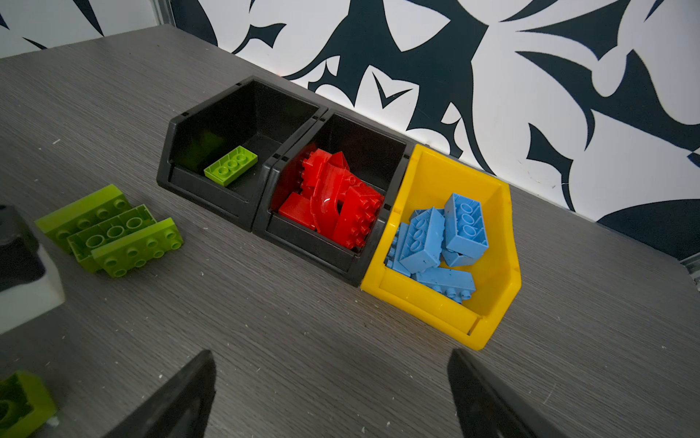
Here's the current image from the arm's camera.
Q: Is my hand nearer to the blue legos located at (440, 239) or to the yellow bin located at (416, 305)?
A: The yellow bin.
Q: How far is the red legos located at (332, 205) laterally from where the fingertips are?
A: 0.009 meters to the left.
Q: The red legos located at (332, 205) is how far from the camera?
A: Around 0.257 meters.
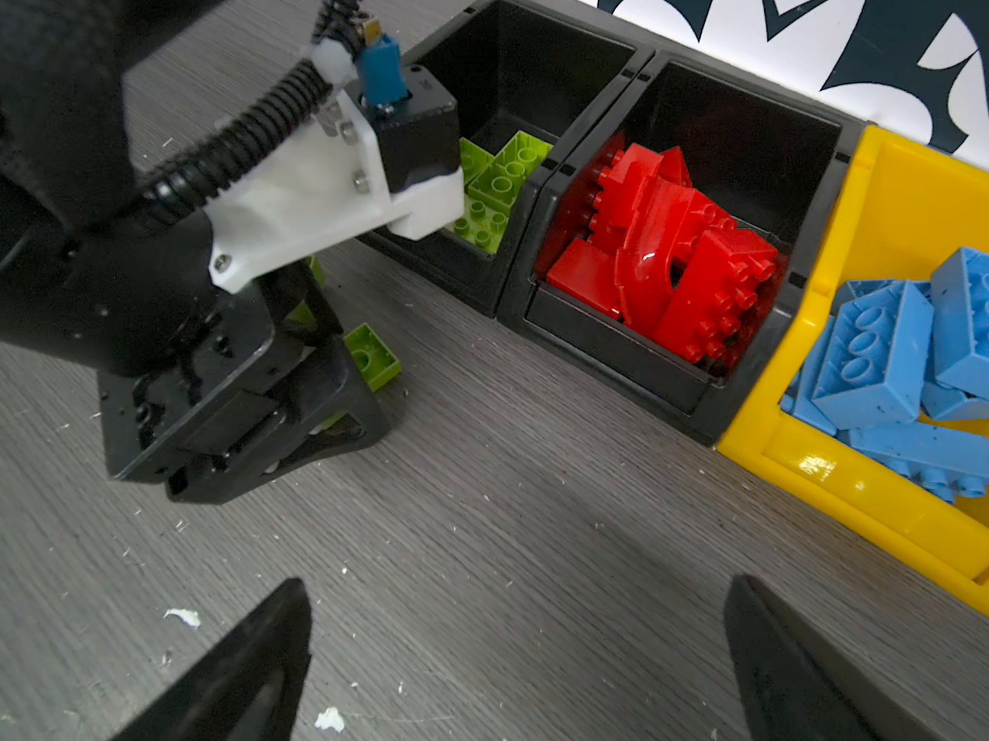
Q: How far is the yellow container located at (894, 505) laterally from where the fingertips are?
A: 0.141 meters to the right.
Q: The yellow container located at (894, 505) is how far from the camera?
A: Around 0.181 meters.
